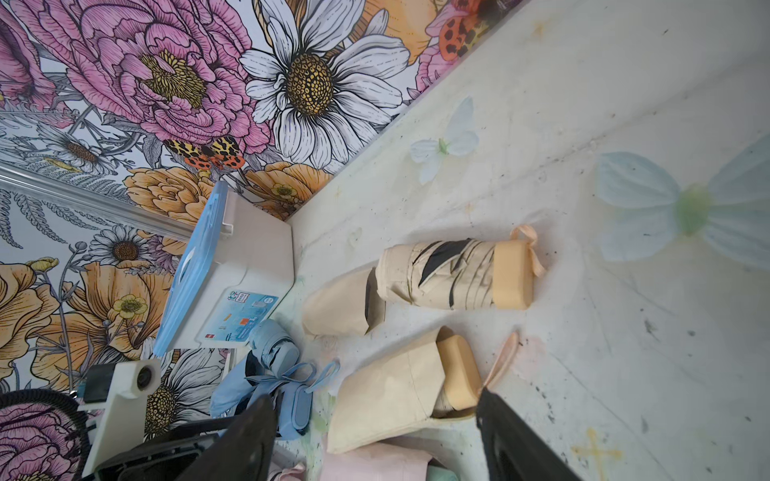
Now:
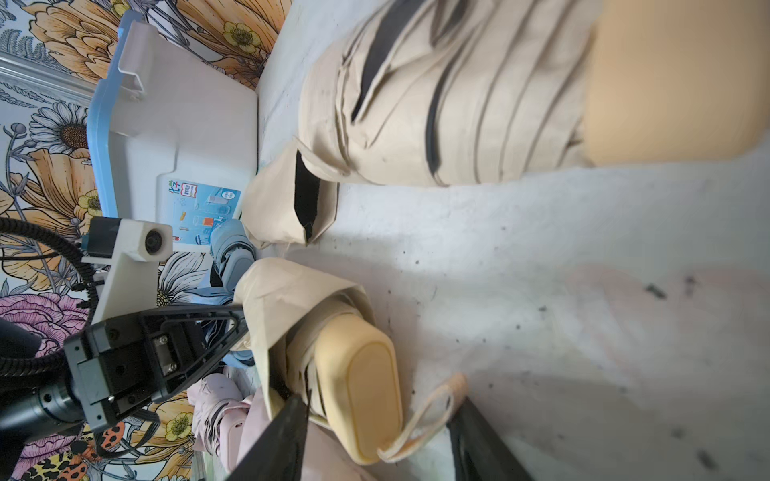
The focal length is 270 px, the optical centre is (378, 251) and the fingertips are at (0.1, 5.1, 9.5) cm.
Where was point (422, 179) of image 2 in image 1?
[445, 307]
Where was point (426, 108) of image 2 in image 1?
[449, 288]
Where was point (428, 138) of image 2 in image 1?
[450, 296]
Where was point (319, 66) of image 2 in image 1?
[391, 255]
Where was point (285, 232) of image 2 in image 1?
[352, 328]
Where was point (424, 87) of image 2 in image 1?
[448, 282]
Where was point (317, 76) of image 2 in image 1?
[391, 260]
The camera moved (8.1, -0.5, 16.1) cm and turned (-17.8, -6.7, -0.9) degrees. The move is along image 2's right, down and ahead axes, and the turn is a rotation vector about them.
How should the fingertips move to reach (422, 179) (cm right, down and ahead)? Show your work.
Same point in image 1: (445, 307)
Lens distortion: small
With the camera's turn undone = (445, 307) rotated by (17.8, 6.7, 0.9) degrees = (478, 224)
Shift in x = 478 − 422 = 56 px
Pixels from centre = 478 − 378 = 100 px
Depth = (focal length × move right − pixels from centre × move ahead) ÷ shift = (270 × 8.1 − 100 × 16.1) ÷ 56 = (2187 − 1610) ÷ 56 = 577 ÷ 56 = 10.3 cm
Right of the camera ≈ 1.7 cm
Down from the camera ≈ -2.6 cm
From the fingertips = (right, down, depth) − fingertips = (1.7, -2.6, 10.3) − (0.1, 5.1, 9.5) = (1.6, -7.7, 0.8) cm
Between the fingers? no
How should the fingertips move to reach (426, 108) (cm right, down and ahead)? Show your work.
Same point in image 1: (449, 288)
Lens distortion: small, but non-square pixels can throw off triangulation
Depth by eye ≈ 8.0 cm
Right of the camera ≈ 1.4 cm
Down from the camera ≈ -4.0 cm
From the fingertips = (right, down, depth) − fingertips = (1.4, -4.0, 8.0) − (0.1, 5.1, 9.5) = (1.3, -9.1, -1.5) cm
Between the fingers? no
